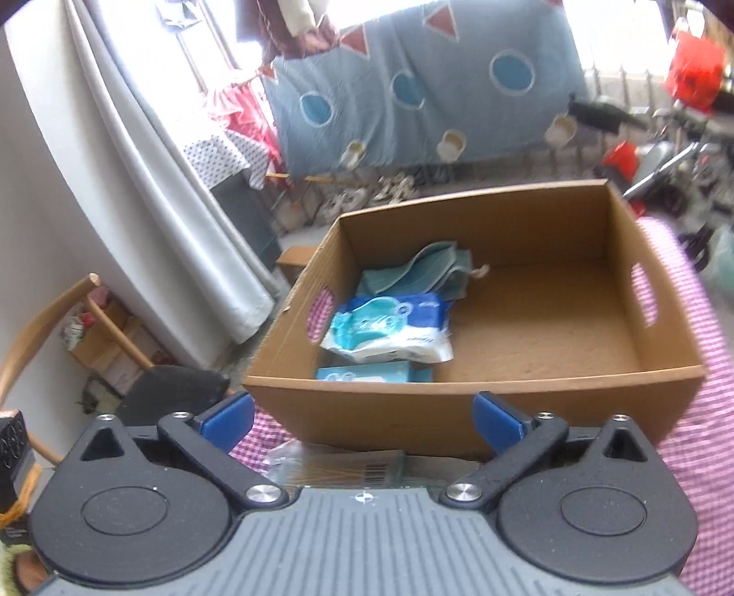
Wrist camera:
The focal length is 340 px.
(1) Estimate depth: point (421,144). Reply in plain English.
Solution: The distance from the camera to point (421,144) is 1.559 meters.
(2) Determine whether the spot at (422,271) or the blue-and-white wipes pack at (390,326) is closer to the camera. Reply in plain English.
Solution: In the depth comparison of the spot at (422,271) and the blue-and-white wipes pack at (390,326), the closer one is the blue-and-white wipes pack.
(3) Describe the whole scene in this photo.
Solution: A dark gripper with two fingers faces an open cardboard box on a table with a checked cloth, and a few packaged items sit in the box's left side. Behind it are a long pale curtain, a hanging patterned cloth and a bright railing area with assorted belongings. A chair stands at the left.
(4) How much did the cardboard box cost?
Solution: The photo can't tell us what the cardboard box cost.
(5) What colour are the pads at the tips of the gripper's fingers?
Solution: The pads at the gripper's fingertips are blue.
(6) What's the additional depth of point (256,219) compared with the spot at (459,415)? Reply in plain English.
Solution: Along the optical axis, point (256,219) is offset behind the spot at (459,415) by 1.305 meters.
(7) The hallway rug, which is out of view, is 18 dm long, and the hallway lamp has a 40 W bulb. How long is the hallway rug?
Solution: 18 dm
